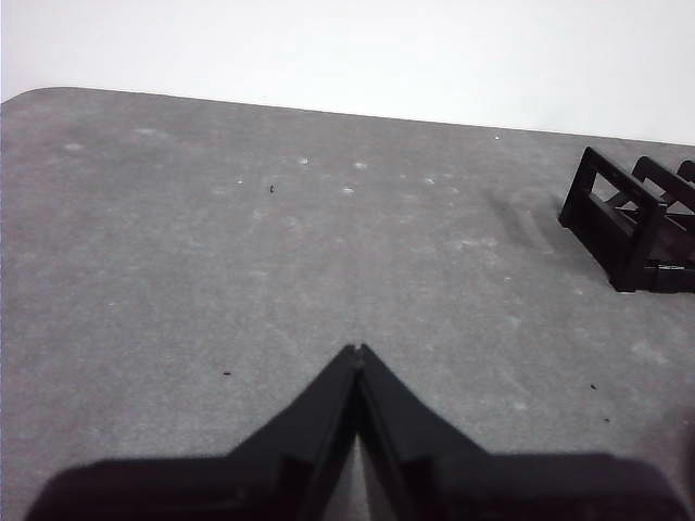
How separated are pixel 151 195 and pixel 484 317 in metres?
0.305

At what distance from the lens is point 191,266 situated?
14.11 inches

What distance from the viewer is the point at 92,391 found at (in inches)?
10.13

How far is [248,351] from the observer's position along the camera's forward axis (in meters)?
0.293

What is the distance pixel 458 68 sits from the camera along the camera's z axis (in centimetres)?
68.8

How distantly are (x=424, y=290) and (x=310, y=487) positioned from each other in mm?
299

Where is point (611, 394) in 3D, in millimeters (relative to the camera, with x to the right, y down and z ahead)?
(153, 80, 297)

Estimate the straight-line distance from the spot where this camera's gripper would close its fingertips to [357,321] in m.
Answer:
0.203

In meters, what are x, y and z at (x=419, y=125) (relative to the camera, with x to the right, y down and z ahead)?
(0.091, -0.194, 0.703)

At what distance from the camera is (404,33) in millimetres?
659

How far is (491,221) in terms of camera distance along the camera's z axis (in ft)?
1.553

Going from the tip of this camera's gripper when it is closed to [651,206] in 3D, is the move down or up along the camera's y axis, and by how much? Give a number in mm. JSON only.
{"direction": "up", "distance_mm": 70}

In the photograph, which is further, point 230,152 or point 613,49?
point 613,49

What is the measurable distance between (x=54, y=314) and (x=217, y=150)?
0.957 feet

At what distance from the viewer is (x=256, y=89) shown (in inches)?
27.25

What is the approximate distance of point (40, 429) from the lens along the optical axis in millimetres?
236

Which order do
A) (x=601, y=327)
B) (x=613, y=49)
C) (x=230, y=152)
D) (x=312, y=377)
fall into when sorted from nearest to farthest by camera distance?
(x=312, y=377) < (x=601, y=327) < (x=230, y=152) < (x=613, y=49)

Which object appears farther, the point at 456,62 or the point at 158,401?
the point at 456,62

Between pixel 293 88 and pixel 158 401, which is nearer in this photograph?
pixel 158 401

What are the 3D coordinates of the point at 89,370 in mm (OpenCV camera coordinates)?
(-144, 59, 268)

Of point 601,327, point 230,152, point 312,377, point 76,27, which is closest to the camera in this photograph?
point 312,377

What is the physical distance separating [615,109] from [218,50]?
0.572m

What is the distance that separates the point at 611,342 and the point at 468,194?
227 mm

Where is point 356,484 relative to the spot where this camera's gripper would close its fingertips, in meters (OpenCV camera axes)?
(0.000, 0.074, 0.106)

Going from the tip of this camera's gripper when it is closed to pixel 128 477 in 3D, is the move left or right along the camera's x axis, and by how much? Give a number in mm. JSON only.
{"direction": "left", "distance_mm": 26}

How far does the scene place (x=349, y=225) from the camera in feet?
1.432

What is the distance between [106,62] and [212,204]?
37.1 centimetres
